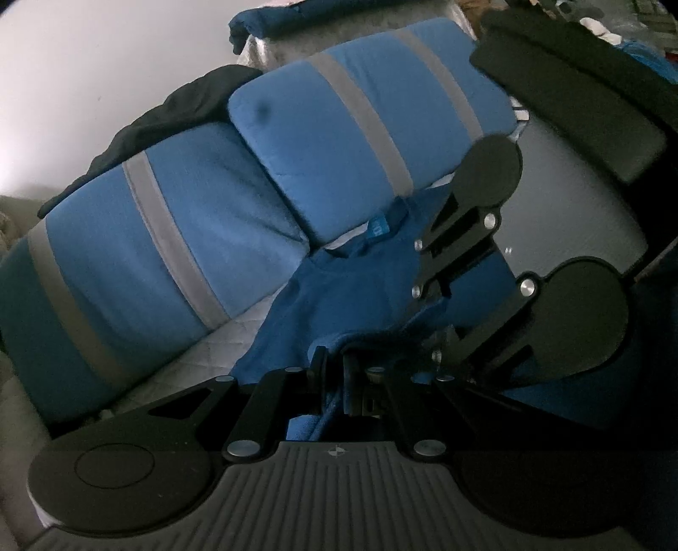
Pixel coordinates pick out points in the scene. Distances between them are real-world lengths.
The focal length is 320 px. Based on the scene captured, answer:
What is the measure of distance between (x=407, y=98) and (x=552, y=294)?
51.2cm

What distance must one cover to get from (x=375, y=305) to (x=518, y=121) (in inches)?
24.32

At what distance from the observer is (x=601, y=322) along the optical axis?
3.24 inches

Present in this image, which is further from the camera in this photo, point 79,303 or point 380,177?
point 380,177

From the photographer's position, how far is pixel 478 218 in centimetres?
15.1

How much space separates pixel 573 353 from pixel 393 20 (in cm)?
81.6

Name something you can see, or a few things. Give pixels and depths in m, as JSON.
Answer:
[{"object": "dark blue sweatshirt", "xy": [352, 293], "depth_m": 0.368}]

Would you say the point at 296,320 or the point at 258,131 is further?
the point at 258,131

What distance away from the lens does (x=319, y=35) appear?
0.522 m

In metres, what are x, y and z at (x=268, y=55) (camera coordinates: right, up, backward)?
(-0.137, 0.457, -0.501)

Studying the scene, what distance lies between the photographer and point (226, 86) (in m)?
0.442

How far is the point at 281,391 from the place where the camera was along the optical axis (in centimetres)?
9.0

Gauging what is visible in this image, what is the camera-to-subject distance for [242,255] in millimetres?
442

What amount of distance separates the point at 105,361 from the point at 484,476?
1.652ft

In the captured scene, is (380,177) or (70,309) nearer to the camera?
(70,309)

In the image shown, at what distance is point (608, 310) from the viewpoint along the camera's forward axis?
80mm

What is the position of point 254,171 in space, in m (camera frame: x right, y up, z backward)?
(-0.127, 0.176, -0.457)

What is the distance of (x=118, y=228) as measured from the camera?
375mm
